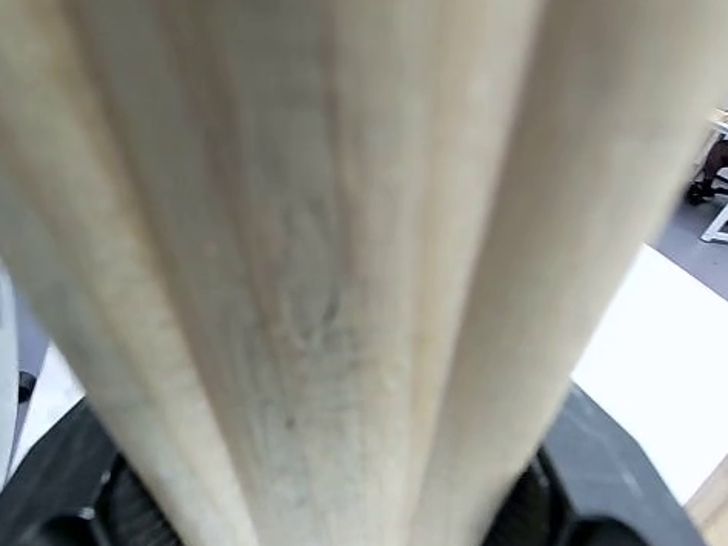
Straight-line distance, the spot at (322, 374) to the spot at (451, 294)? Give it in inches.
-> 0.6 inches
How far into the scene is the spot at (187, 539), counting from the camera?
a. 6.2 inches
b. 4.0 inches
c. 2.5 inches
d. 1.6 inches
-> c
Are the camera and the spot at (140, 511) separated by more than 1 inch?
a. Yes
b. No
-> a
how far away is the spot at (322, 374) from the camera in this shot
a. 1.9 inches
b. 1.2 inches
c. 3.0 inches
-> a
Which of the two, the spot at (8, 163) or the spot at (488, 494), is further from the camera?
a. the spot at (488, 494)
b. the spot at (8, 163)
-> a
